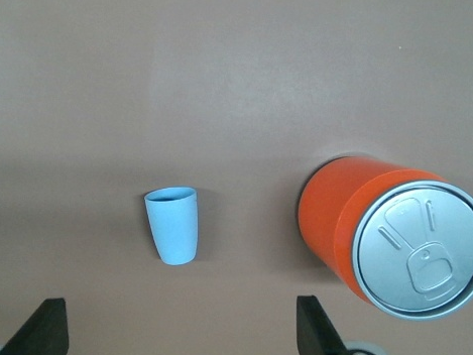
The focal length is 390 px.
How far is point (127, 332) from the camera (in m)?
0.64
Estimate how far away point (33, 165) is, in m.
0.61
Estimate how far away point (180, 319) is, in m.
0.64
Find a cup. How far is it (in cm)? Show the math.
Location: (170, 207)
Edge pixels: (169, 188), (175, 264)
Size in the image = sqrt((175 - 169)^2 + (264 - 188)^2) = 76 px
Actual size ≈ 11.7 cm
Distance = focal length * actual size / size in the image = 390 * 11.7 / 76 = 60.0 cm
